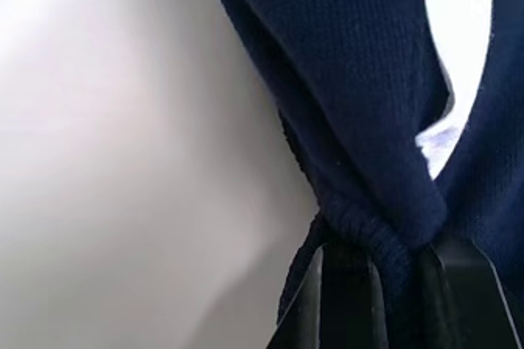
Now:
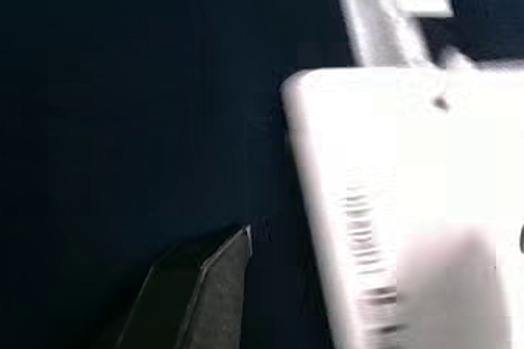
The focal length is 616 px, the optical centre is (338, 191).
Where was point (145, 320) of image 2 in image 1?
on the gripper
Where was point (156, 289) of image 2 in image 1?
on the gripper
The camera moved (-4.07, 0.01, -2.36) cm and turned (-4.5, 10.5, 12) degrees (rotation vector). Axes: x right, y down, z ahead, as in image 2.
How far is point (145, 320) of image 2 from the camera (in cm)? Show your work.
In image 1: it moves with the camera, so can't triangulate
Depth ≈ 7.0 cm
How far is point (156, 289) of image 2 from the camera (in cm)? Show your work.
In image 1: it moves with the camera, so can't triangulate
Depth ≈ 7.5 cm
